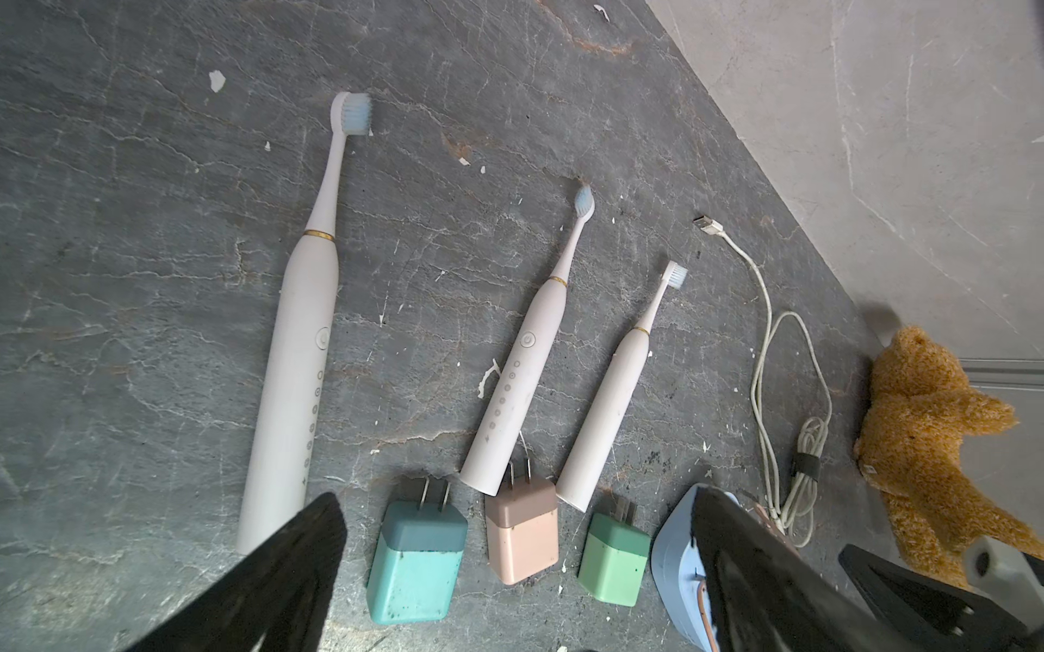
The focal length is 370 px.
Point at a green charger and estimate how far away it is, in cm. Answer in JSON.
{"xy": [617, 544], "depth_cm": 25.2}
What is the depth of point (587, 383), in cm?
28.4
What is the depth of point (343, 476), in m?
0.195
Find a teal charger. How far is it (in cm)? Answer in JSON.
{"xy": [422, 537], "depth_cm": 18.8}
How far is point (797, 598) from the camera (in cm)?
6.3
